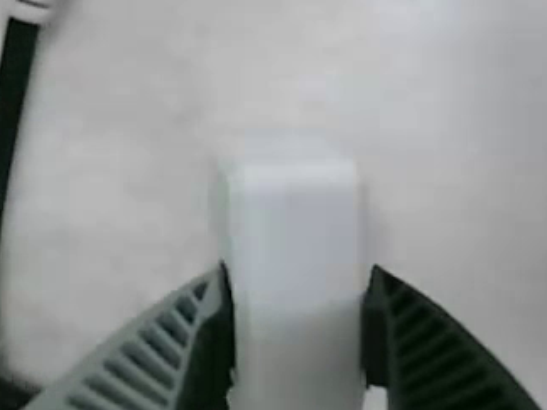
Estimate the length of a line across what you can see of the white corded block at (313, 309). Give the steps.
Physical size ≈ 1.9 cm
Endpoints: (235, 316), (360, 305)
Size in pixels = √((360 - 235)² + (316 - 305)²) = 125 px
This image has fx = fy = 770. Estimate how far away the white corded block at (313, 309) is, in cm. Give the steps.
Depth = focal length × physical size / size in pixels = 770 × 1.9 / 125 = 11.7 cm
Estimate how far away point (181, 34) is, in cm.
12.2
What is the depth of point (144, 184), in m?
0.135
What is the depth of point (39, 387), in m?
0.157
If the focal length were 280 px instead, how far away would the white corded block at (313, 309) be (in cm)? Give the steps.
Depth = focal length × physical size / size in pixels = 280 × 1.9 / 125 = 4.3 cm
